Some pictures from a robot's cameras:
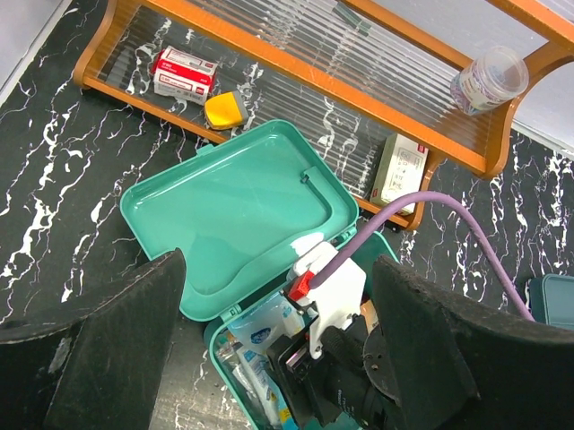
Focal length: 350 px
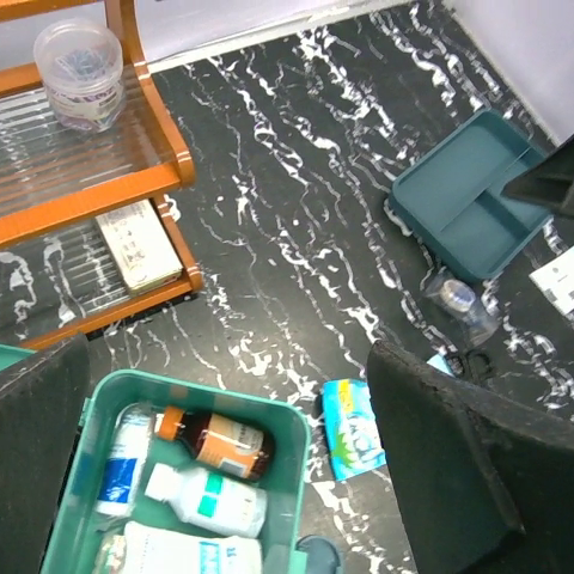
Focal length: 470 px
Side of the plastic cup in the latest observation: left.
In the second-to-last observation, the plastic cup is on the right.
